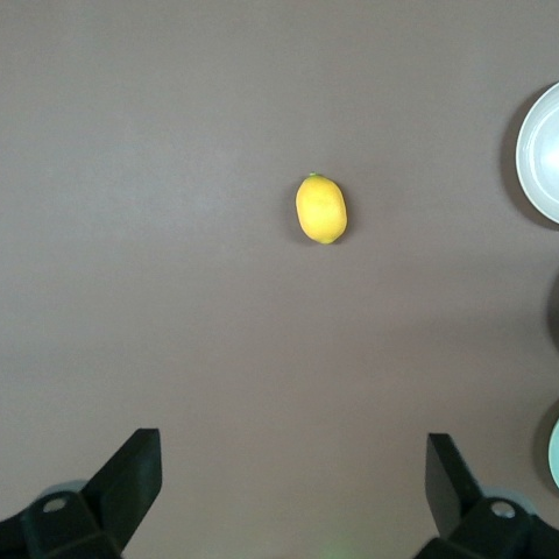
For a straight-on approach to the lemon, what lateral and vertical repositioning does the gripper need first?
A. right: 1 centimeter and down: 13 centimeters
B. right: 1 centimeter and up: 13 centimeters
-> B
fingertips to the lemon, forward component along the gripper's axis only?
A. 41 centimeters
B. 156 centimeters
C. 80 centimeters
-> A
